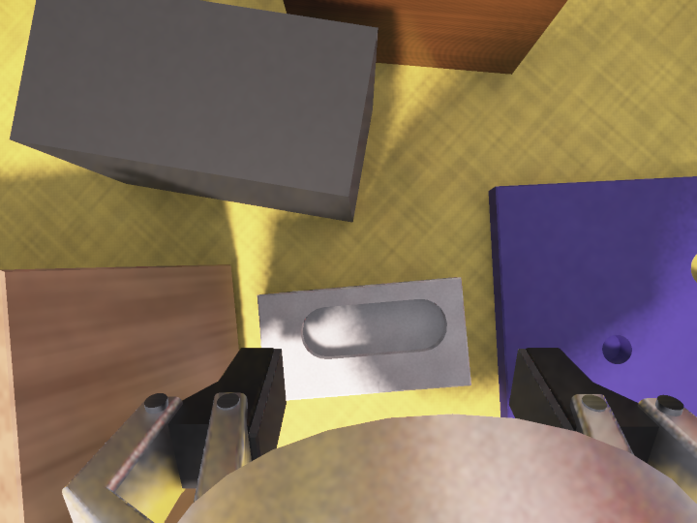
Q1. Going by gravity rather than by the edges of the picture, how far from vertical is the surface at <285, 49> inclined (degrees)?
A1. approx. 90 deg

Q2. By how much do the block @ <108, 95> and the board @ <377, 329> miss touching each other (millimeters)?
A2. approx. 22 mm

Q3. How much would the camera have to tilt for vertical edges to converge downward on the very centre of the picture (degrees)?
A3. approx. 2 deg

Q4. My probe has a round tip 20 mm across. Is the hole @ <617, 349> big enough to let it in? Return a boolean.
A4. false

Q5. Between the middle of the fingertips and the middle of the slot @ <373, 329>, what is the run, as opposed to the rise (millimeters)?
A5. approx. 11 mm

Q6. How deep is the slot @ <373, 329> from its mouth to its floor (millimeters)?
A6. approx. 5 mm

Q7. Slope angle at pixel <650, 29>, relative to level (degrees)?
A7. approx. 0 deg

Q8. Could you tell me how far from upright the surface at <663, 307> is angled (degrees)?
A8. approx. 90 deg

